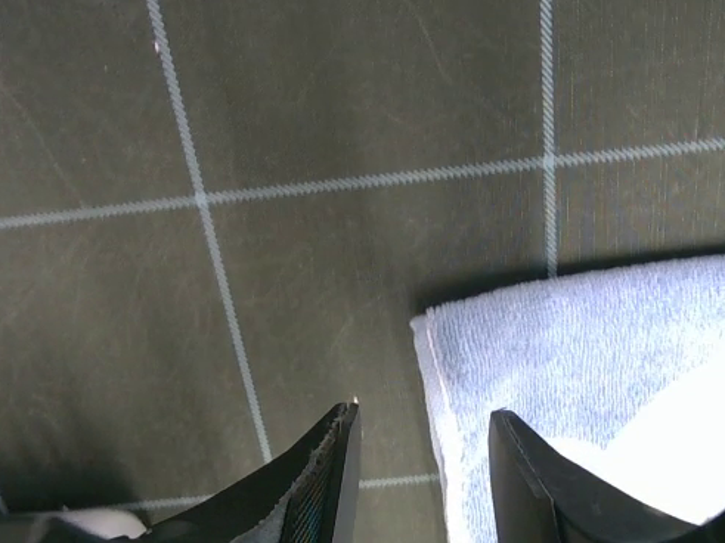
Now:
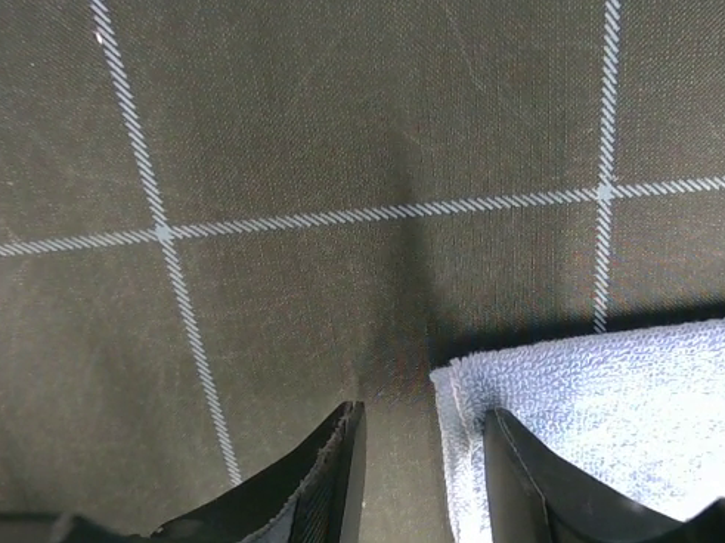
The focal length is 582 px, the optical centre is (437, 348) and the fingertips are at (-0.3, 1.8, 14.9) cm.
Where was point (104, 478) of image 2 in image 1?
[145, 412]
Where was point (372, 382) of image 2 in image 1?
[367, 322]
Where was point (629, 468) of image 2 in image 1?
[577, 394]
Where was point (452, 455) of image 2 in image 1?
[432, 394]
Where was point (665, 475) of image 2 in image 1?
[608, 403]
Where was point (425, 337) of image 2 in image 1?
[410, 282]
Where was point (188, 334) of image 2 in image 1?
[219, 282]
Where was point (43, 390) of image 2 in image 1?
[100, 332]
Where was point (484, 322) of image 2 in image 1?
[457, 268]
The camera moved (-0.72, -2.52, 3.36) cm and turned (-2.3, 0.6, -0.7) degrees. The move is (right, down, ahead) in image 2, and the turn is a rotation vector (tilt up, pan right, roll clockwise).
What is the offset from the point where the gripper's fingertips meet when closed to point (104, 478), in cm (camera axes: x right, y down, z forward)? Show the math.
In image 1: (145, 412)
Lens distortion: small
Without the rotation = (145, 412) rotated by (2.3, -0.6, 0.7) degrees = (138, 385)
Shift in y = 385 - 478 = -93 px
Pixels from centre = 385 - 348 = 37 px
Depth = (focal length · move down - pixels from centre · move ahead) / shift = (582 · (-2.52) - 37 · 3.36) / (-93) = (-1466.64 - 124.32) / (-93) = -1590.96 / (-93) = 17.1 cm
Right of the camera = (x - centre x) · depth / focal length = (104 - 437) · 17.1 / 582 = -9.8 cm
Down from the camera = (y - centre y) · depth / focal length = (478 - 348) · 17.1 / 582 = 3.8 cm
From the fingertips = (right, down, depth) - fingertips = (-9.8, 3.8, 17.1) - (-0.3, 1.8, 14.9) = (-9.5, 2.0, 2.2) cm
Would the fingertips close on that exact spot? no
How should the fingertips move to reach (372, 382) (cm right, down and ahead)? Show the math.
In image 1: (367, 322)
Lens distortion: small
Without the rotation = (367, 322) rotated by (2.3, -0.6, 0.7) degrees = (361, 298)
Shift in y = 298 - 382 = -84 px
Pixels from centre = 298 - 348 = -50 px
Depth = (focal length · move down - pixels from centre · move ahead) / shift = (582 · (-2.52) - (-50) · 3.36) / (-84) = (-1466.64 - (-168)) / (-84) = -1298.64 / (-84) = 15.5 cm
Right of the camera = (x - centre x) · depth / focal length = (372 - 437) · 15.5 / 582 = -1.7 cm
Down from the camera = (y - centre y) · depth / focal length = (382 - 348) · 15.5 / 582 = 0.9 cm
From the fingertips = (right, down, depth) - fingertips = (-1.7, 0.9, 15.5) - (-0.3, 1.8, 14.9) = (-1.4, -0.9, 0.6) cm
Would the fingertips close on that exact spot? maybe
